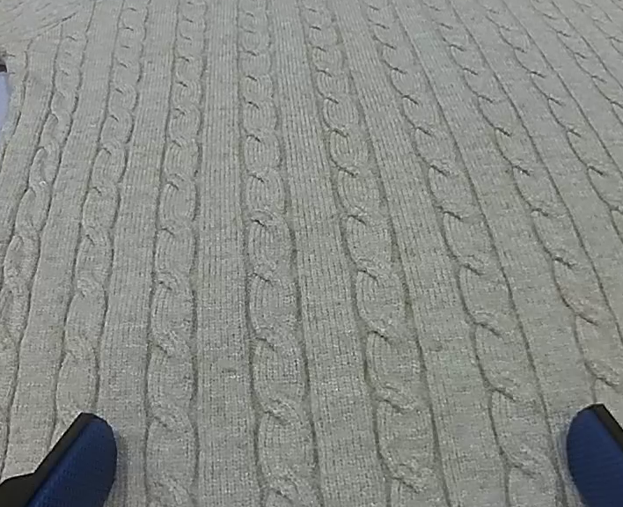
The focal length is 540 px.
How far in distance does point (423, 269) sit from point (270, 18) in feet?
0.476

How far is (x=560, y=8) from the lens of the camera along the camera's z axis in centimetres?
22.5

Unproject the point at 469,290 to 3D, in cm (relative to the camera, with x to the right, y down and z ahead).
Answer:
(3.8, 0.9, 12.5)

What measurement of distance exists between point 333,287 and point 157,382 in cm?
4.6

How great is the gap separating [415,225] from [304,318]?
40 mm

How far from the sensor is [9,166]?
15.7 centimetres

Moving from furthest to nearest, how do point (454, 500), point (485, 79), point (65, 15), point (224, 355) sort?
1. point (65, 15)
2. point (485, 79)
3. point (224, 355)
4. point (454, 500)

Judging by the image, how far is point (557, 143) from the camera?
0.159m

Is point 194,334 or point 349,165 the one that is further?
point 349,165

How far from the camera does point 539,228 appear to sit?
0.449 ft

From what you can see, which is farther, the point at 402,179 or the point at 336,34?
the point at 336,34

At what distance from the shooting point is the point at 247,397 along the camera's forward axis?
0.110 m

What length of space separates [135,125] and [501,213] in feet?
0.390

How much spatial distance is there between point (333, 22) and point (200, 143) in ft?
0.295

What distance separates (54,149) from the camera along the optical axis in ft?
0.534

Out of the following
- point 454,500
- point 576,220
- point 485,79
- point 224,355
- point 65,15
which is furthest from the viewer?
point 65,15

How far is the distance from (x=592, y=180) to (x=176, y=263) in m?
0.124

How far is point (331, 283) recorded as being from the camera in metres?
0.128

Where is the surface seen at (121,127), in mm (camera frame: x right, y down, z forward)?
(-64, -43, 172)

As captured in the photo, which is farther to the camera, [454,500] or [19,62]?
[19,62]

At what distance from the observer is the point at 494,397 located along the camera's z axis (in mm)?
108

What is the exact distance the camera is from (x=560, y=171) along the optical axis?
15.1 cm

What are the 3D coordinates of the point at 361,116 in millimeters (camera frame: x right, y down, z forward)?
(16, -44, 170)
